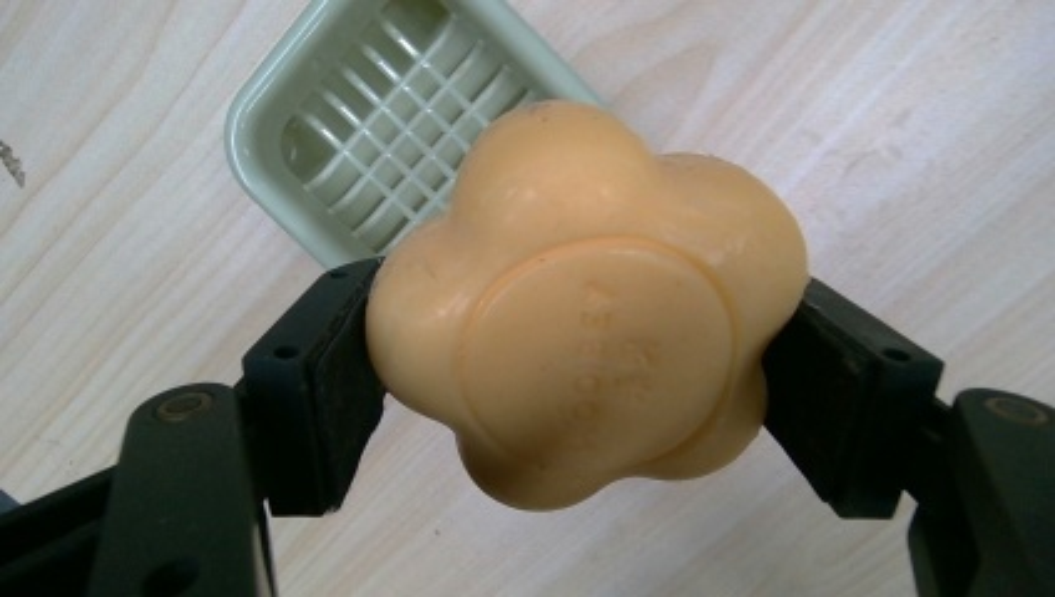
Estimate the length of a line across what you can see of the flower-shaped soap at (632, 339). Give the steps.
Real size ≈ 6.3 cm
Endpoints: (404, 244), (765, 395)
Size in pixels = sqrt((765 - 404)^2 + (395 - 244)^2) = 391 px
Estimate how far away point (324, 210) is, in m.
0.164
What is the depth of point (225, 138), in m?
0.147
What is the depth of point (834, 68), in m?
0.167
